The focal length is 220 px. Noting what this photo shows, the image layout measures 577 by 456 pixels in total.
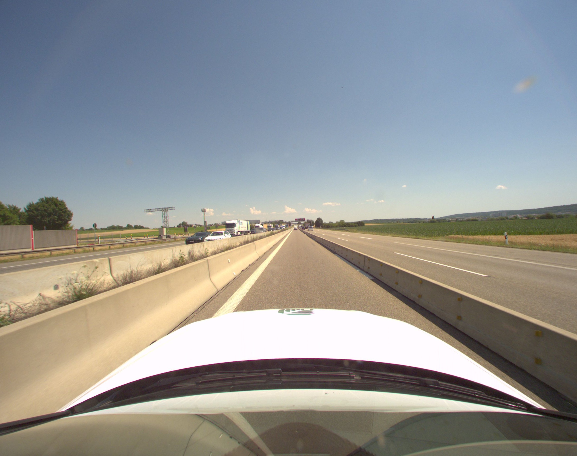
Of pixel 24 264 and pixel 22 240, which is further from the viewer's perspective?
pixel 22 240

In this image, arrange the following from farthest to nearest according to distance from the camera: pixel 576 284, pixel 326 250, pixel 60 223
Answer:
pixel 60 223
pixel 326 250
pixel 576 284

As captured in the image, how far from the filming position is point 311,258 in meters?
10.7

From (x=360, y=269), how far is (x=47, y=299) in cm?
804

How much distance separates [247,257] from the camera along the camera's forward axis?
908cm

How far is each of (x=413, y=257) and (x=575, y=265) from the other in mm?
5298

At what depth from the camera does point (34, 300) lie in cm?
421

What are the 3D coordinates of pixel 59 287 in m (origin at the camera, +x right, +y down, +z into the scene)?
(-4.88, 1.26, 4.73)

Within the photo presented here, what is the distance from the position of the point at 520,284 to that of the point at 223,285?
7661 millimetres

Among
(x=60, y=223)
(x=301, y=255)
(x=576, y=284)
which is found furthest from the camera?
(x=60, y=223)

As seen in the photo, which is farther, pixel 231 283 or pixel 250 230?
pixel 250 230

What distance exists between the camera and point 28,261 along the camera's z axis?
16625mm

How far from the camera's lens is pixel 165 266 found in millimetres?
7805

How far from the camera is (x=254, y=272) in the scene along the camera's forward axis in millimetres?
7490

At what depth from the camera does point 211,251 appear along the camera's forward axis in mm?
12015

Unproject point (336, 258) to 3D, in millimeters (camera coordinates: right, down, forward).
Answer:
(2304, 1452, 10340)

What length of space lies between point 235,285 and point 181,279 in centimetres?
204

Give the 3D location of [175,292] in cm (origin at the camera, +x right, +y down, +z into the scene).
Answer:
(-191, 108, 373)

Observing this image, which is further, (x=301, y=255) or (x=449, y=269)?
(x=301, y=255)

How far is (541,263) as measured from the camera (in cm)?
840

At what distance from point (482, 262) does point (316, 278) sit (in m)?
7.54

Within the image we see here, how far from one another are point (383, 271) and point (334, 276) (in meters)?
1.44

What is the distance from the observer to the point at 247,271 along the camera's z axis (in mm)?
7667
